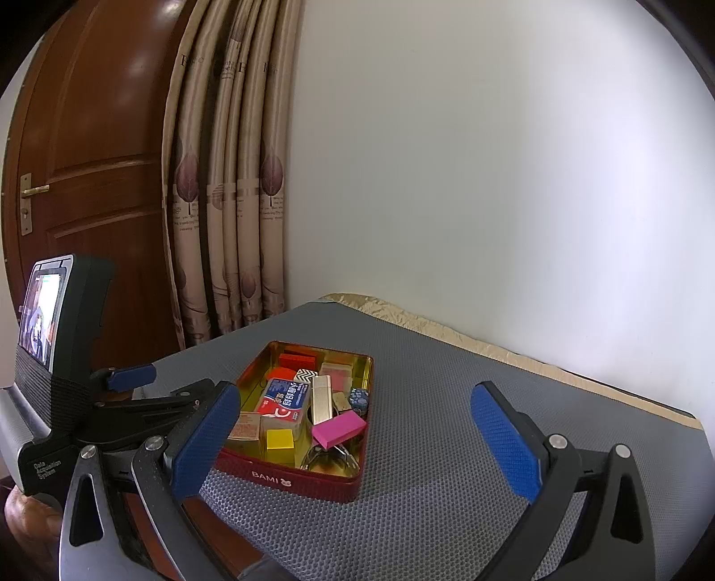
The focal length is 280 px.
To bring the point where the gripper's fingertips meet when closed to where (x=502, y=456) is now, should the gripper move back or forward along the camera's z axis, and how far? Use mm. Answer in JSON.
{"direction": "back", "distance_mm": 53}

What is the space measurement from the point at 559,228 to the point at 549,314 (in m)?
0.195

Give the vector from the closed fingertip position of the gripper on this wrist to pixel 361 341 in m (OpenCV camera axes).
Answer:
(0.017, 0.045, 0.458)

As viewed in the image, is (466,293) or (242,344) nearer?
(242,344)

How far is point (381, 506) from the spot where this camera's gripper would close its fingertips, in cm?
21.9

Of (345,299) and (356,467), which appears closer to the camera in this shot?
(356,467)

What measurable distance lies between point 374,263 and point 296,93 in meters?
0.670

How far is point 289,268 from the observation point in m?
0.972

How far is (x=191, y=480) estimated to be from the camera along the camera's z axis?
6.1 centimetres

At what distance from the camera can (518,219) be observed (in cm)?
49.4

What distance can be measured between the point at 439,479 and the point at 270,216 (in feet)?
2.826

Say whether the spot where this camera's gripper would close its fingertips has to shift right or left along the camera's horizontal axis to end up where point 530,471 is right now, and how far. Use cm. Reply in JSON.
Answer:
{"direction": "right", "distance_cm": 5.1}

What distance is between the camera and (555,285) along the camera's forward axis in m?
0.480

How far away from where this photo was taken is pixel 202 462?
7.1 centimetres

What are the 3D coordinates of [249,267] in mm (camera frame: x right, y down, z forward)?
(-346, -122, 872)

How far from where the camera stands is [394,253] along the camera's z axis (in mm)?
707

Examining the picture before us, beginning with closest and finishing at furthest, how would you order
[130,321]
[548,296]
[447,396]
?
[447,396] < [548,296] < [130,321]

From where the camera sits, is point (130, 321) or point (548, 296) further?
point (130, 321)

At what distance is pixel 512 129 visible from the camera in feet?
1.426

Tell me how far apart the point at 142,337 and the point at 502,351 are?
3.655 ft

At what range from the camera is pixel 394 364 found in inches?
20.31

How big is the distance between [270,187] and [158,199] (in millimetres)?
393

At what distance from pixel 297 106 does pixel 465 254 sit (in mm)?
729

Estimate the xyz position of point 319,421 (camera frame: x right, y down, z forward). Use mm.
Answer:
(-42, 148, 319)

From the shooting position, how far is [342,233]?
789 mm

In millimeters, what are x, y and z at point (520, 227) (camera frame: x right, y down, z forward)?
(363, -164, 497)

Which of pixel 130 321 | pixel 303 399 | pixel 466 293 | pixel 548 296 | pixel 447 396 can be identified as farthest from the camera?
pixel 130 321
